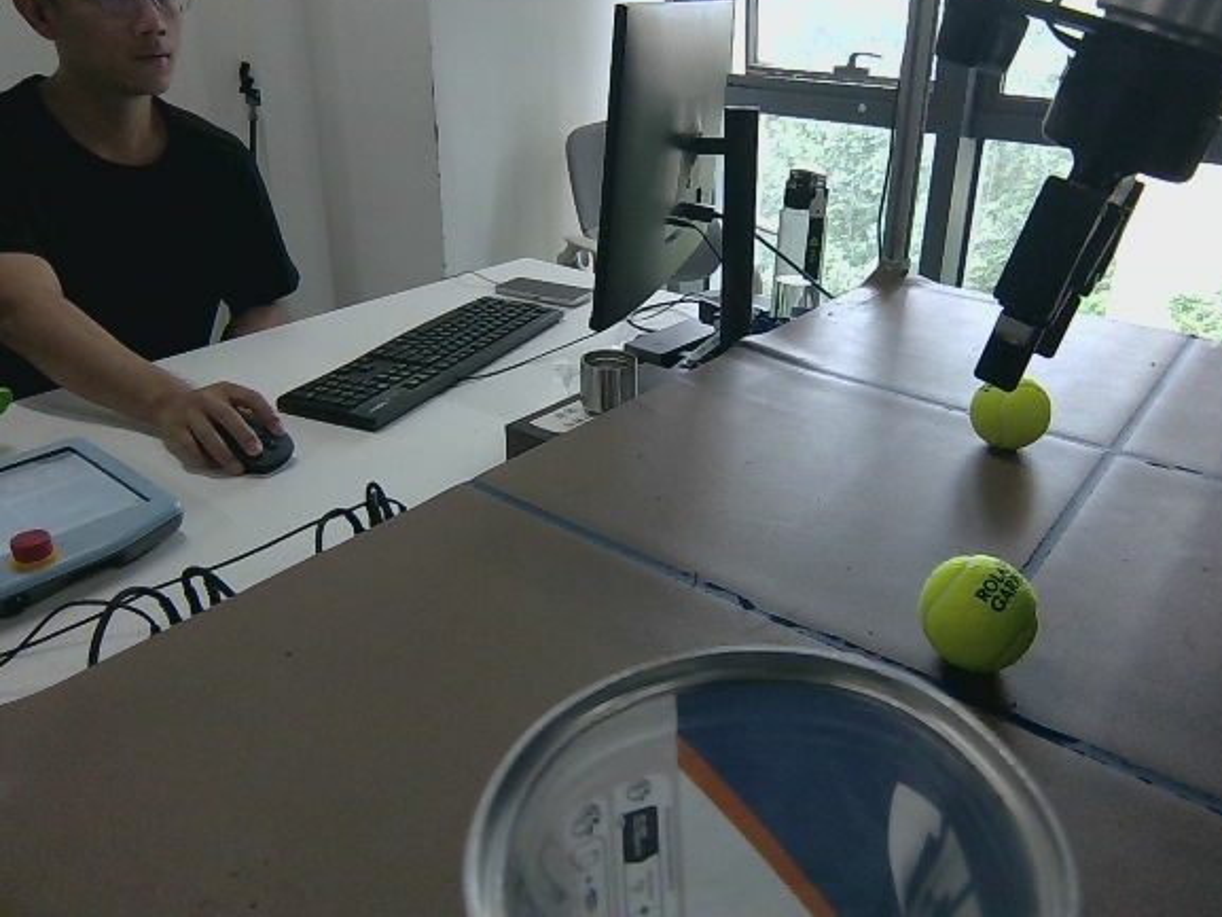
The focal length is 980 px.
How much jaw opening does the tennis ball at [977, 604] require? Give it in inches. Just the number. 2.6
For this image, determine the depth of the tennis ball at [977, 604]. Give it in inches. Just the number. 22.1
